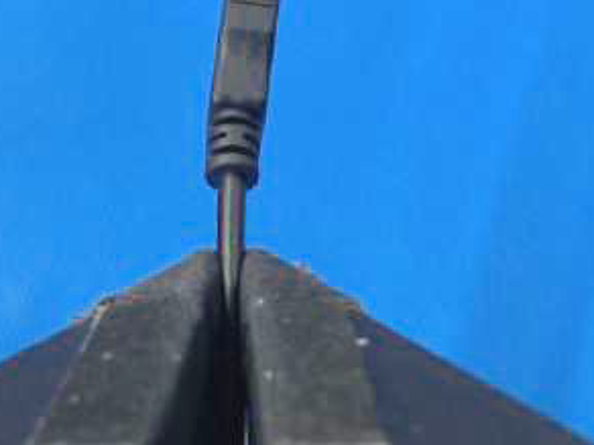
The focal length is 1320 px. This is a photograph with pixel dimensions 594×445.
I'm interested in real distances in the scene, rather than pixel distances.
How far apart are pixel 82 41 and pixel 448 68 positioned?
0.078m

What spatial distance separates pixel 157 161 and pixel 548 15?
0.094 m

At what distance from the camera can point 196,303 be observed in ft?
0.416

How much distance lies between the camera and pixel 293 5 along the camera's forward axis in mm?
291

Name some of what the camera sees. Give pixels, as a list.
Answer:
- wire [230, 212]

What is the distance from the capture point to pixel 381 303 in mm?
253

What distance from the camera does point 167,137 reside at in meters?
0.269

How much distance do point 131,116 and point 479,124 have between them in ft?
0.237

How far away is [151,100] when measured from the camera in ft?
0.900

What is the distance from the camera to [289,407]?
91mm

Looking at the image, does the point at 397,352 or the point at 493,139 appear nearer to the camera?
the point at 397,352

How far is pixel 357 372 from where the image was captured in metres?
0.101

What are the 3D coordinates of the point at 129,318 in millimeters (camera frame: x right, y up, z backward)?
(-15, -9, -119)

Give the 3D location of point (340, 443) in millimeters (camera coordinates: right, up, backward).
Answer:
(3, -14, -83)

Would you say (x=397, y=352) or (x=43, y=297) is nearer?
(x=397, y=352)

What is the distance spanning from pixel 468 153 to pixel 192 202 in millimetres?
58

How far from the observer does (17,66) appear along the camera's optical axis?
0.277 m
